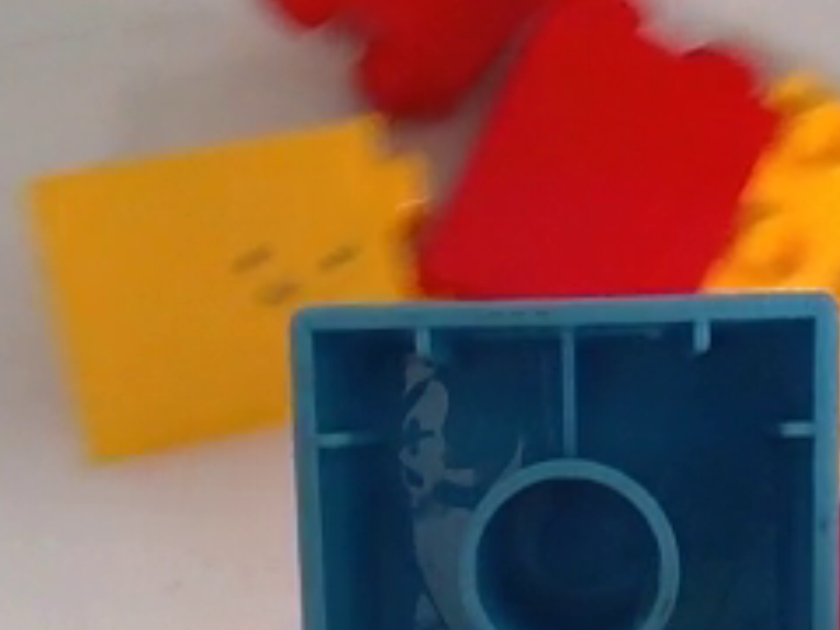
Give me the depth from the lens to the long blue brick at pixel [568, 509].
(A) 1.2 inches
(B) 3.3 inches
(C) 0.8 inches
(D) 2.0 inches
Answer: B
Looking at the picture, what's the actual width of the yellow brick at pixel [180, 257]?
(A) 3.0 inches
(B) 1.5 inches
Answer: B
